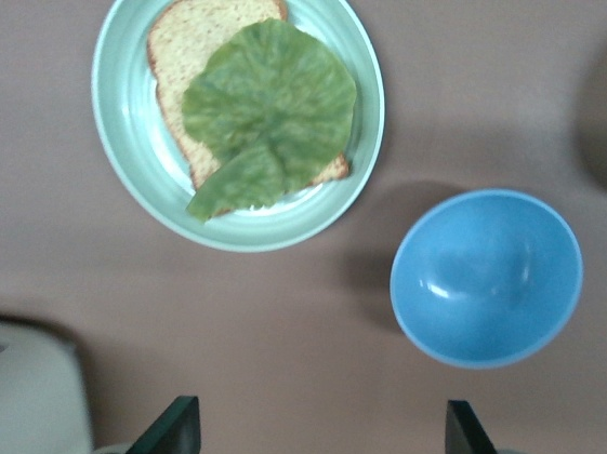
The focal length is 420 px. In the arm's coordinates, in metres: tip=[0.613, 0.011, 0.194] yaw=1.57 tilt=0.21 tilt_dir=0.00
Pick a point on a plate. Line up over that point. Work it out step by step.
Plate: pixel (143, 154)
Going straight down, the gripper lands at: (336, 269)
Error right in the image ~ -0.138 m
Error up in the image ~ 0.099 m
Image right, in the arm's axes = (cos(yaw), sin(yaw)) = (cos(1.57), sin(1.57)) = (0.001, 1.000)
Image up, in the arm's axes = (-sin(yaw), cos(yaw)) = (-1.000, 0.001)
Move = error right * image right + error up * image up = -0.138 * (0.001, 1.000) + 0.099 * (-1.000, 0.001) = (-0.099, -0.138) m
Goal = tip + move = (0.613, 0.011) + (-0.099, -0.138) = (0.514, -0.127) m
Length of the move = sqrt((-0.099)**2 + (-0.138)**2) = 0.170 m
Lined up before the move (within 0.02 m)? 0.170 >= 0.02, so no
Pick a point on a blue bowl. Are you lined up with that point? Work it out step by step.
Blue bowl: pixel (487, 280)
Going straight down, the gripper lands at: (336, 269)
Error right in the image ~ 0.124 m
Error up in the image ~ -0.009 m
Image right, in the arm's axes = (cos(yaw), sin(yaw)) = (cos(1.57), sin(1.57)) = (0.001, 1.000)
Image up, in the arm's axes = (-sin(yaw), cos(yaw)) = (-1.000, 0.001)
Move = error right * image right + error up * image up = 0.124 * (0.001, 1.000) + (-0.009) * (-1.000, 0.001) = (0.009, 0.124) m
Goal = tip + move = (0.613, 0.011) + (0.009, 0.124) = (0.622, 0.135) m
Length of the move = sqrt(0.009**2 + 0.124**2) = 0.124 m
Lined up (within 0.02 m)? 0.124 >= 0.02, so no
